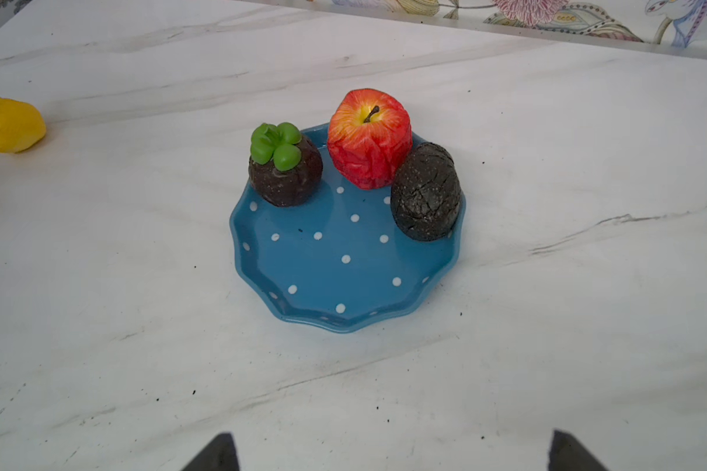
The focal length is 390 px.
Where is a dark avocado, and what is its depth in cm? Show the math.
Pixel: (425, 198)
Edge pixels: (412, 149), (437, 240)
Apparent size = √((437 - 412)² + (240 - 149)²) = 94 px
Real size ≈ 6.9 cm
Depth = focal length · real size / apparent size = 390 · 6.9 / 94 = 28.6 cm
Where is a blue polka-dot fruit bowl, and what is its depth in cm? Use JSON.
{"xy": [342, 262], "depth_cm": 32.4}
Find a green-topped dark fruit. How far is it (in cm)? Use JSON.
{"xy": [282, 165], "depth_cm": 30.9}
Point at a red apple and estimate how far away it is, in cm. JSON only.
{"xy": [369, 138], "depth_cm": 30.3}
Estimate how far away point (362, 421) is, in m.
0.275
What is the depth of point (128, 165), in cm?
40.2
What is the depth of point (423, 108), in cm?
41.6
